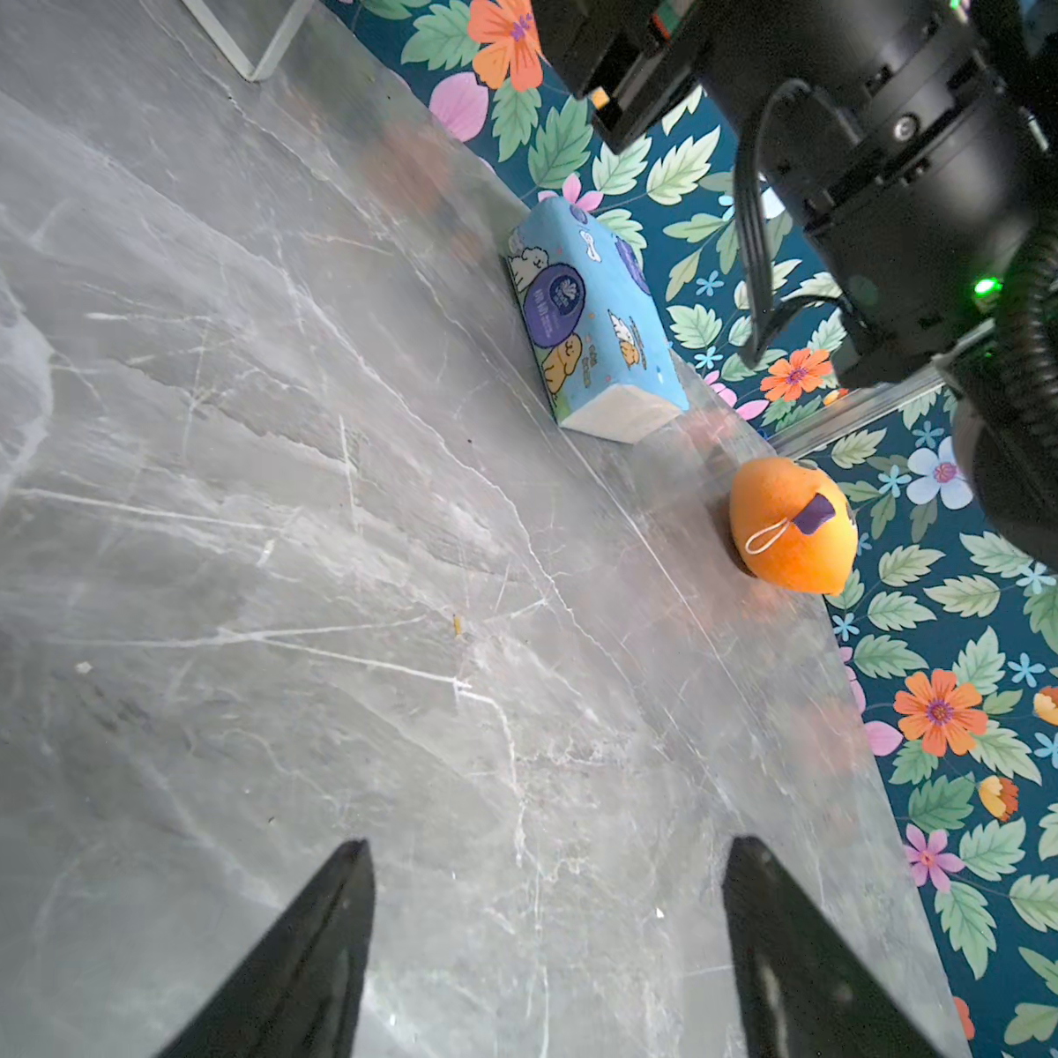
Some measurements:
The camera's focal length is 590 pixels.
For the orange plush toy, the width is ten centimetres.
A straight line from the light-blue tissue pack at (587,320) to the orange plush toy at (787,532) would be twenty-three centimetres long.
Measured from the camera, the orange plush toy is forty-eight centimetres away.
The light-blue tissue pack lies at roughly thirty-six centimetres from the camera.
